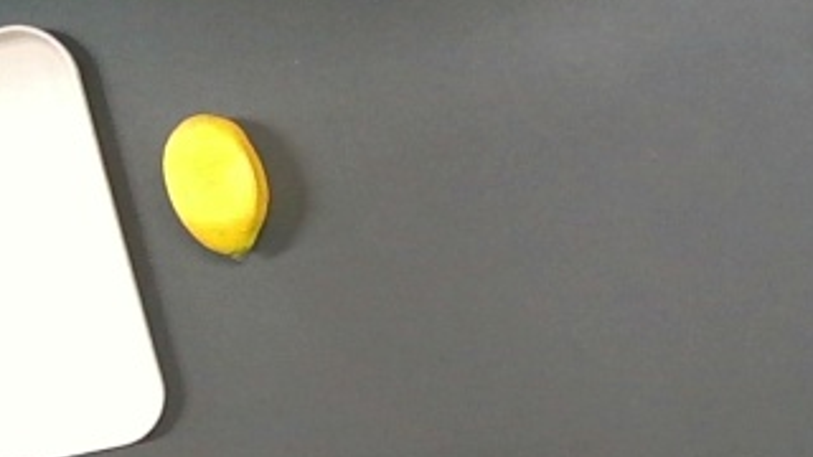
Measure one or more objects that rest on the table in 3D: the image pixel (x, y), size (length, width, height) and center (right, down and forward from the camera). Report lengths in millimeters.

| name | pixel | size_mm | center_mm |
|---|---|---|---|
| yellow lemon | [214, 173] | [81, 53, 41] | [-110, -25, 616] |

